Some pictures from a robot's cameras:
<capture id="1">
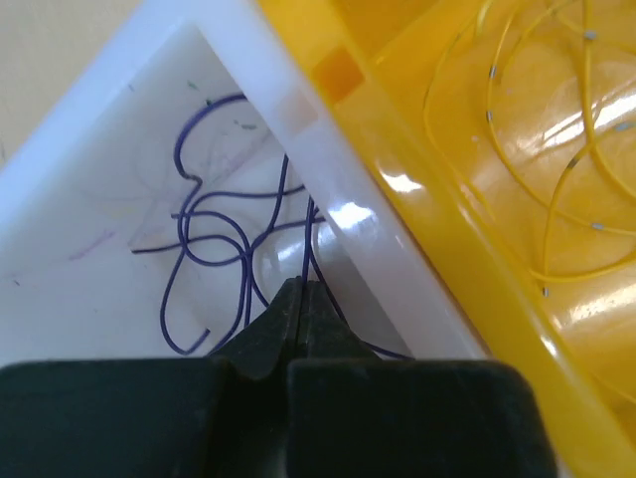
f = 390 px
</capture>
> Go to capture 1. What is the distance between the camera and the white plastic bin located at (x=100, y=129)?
8.4 centimetres
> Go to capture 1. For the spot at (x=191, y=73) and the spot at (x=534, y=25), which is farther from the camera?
the spot at (x=534, y=25)
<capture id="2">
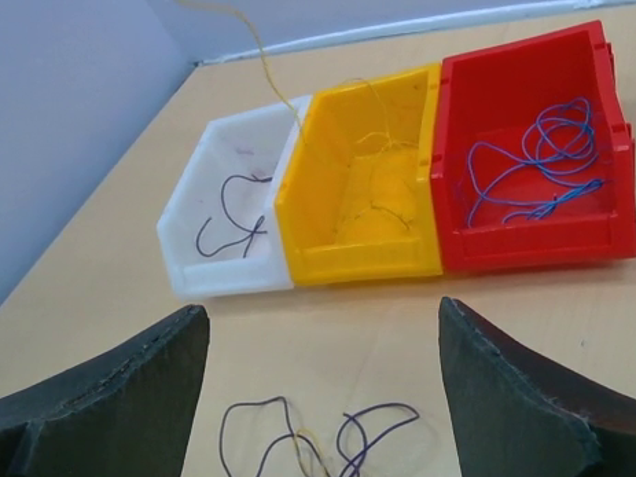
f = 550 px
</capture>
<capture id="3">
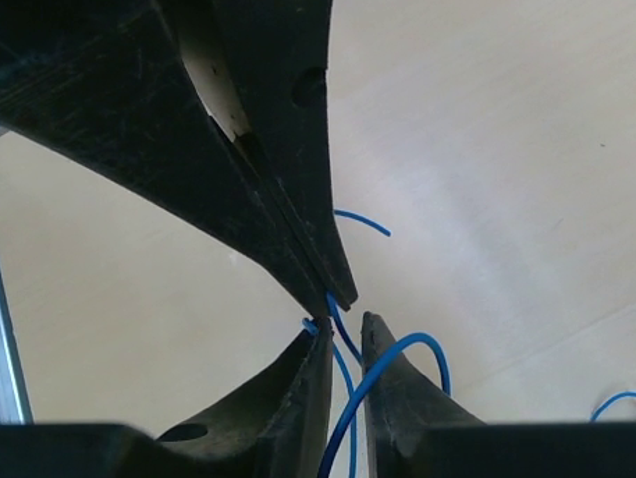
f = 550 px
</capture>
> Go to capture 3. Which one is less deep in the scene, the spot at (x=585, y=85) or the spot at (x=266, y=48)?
the spot at (x=266, y=48)
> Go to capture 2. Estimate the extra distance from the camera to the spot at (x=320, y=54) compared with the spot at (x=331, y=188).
23.4 centimetres
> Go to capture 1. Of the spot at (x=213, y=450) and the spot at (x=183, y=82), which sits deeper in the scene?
the spot at (x=183, y=82)
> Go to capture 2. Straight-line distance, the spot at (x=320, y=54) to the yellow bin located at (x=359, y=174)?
27.6 centimetres
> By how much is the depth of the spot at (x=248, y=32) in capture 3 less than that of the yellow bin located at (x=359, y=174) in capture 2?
42.9 centimetres
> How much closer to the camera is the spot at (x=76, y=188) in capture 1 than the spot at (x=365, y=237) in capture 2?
35.5 centimetres
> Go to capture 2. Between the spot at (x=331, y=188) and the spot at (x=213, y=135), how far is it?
14.0 centimetres
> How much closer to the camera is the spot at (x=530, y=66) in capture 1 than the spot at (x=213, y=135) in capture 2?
42.1 centimetres
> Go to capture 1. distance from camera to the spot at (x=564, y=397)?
6.2 centimetres
